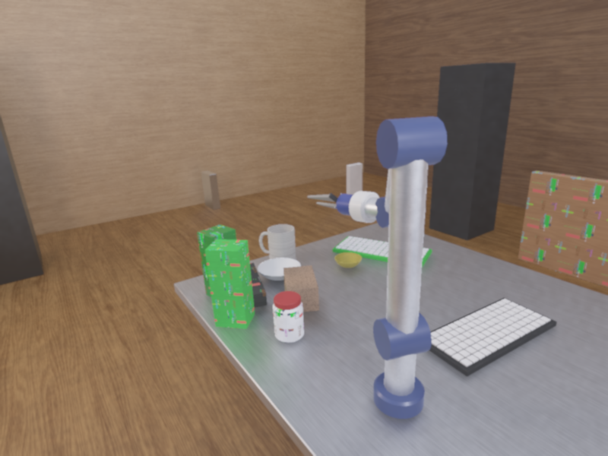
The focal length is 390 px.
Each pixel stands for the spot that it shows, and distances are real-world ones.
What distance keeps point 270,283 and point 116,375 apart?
40.90 inches

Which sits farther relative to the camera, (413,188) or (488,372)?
(488,372)

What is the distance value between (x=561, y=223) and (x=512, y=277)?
157.9cm

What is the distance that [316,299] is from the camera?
973 millimetres

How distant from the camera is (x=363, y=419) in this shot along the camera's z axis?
659mm

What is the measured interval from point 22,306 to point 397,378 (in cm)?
247.7

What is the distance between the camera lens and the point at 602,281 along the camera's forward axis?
224.0 centimetres

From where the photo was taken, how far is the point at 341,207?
0.951 meters

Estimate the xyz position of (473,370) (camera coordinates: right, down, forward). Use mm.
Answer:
(323, 272, 745)

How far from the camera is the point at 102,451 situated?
1.345 m

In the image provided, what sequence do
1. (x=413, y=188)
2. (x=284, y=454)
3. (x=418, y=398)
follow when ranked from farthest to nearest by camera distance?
(x=284, y=454) → (x=418, y=398) → (x=413, y=188)

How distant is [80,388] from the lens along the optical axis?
163.7 centimetres

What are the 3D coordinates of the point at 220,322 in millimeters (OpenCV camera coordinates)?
(-198, 225, 929)

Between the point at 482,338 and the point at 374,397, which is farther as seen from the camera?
the point at 482,338

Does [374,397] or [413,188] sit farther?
[374,397]

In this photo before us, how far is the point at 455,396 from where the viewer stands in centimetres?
69.8

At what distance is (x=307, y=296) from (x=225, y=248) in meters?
0.241

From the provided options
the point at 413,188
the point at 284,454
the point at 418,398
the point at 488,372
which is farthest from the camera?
the point at 284,454

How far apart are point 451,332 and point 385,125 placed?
0.528 meters

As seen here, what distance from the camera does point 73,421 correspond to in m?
1.473

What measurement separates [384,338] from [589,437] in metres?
0.349

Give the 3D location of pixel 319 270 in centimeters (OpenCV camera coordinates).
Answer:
(4.8, 13.2, 119.7)

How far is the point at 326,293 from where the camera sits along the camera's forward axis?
1064mm
